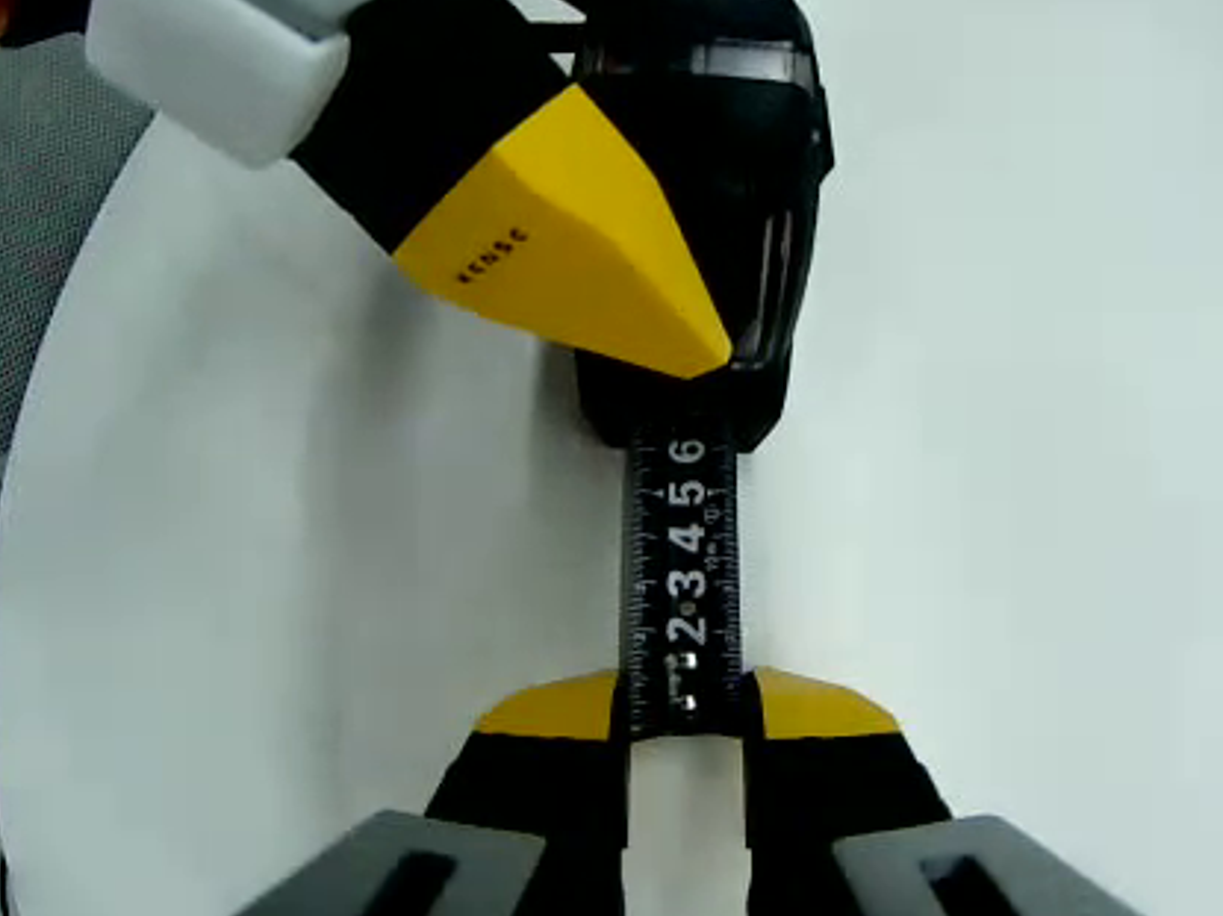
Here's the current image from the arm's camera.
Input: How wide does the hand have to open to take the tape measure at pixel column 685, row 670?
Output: 2.2 centimetres
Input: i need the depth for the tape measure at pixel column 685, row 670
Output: 11.0 centimetres
